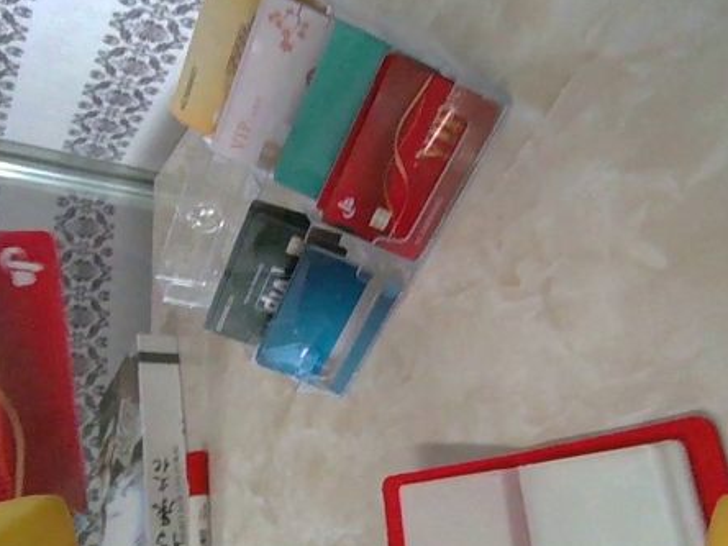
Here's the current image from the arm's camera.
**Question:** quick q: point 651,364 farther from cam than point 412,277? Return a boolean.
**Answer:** False

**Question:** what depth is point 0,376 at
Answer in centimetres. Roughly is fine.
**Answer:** 18

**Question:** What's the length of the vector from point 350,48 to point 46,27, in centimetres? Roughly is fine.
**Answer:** 46

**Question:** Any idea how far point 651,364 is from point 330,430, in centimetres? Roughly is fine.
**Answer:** 22

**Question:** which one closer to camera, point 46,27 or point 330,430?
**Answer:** point 330,430

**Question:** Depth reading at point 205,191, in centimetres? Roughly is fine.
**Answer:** 36

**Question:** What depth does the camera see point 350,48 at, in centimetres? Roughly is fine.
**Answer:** 30

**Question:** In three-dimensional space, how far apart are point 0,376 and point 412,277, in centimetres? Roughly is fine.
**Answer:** 21

